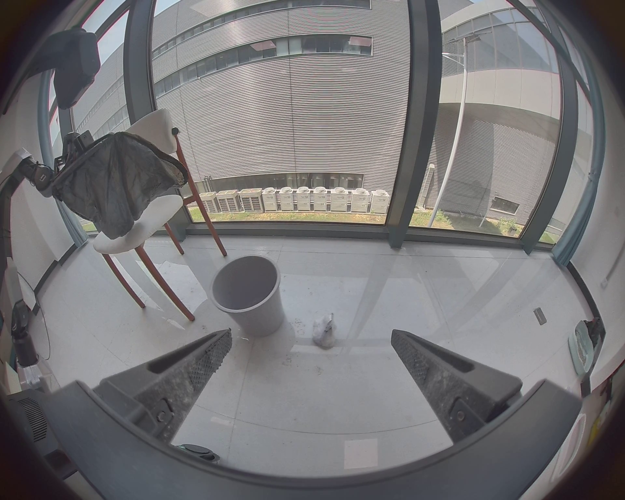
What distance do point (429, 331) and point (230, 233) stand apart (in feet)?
1.62

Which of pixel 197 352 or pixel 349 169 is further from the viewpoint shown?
pixel 349 169

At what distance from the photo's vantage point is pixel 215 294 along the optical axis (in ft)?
0.54

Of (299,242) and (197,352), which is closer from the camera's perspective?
(197,352)

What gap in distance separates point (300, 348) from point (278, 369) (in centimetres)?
5.2

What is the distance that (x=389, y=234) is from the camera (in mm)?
356

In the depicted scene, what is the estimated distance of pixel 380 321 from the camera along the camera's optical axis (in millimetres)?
296

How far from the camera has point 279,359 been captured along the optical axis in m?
0.24

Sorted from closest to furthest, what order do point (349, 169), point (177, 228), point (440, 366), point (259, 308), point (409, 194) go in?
point (440, 366)
point (259, 308)
point (409, 194)
point (177, 228)
point (349, 169)

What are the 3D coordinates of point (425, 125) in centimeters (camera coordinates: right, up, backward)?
(20.7, 22.7, -22.4)

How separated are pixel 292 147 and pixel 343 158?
0.646ft

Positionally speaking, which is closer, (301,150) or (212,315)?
(212,315)

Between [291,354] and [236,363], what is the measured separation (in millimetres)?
93

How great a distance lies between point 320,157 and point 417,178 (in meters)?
0.40

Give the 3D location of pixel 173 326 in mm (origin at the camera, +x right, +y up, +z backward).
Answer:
(-233, -128, -223)

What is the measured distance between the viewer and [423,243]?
0.45m

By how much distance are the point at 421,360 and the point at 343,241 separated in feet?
1.20

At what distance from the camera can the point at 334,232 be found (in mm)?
418

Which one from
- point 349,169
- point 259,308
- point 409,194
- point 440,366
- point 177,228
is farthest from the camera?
point 349,169

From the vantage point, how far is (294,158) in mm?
578

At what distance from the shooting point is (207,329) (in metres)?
0.23

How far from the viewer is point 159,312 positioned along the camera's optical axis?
0.25 metres

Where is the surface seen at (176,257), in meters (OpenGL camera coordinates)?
(-0.322, -0.015, -0.339)
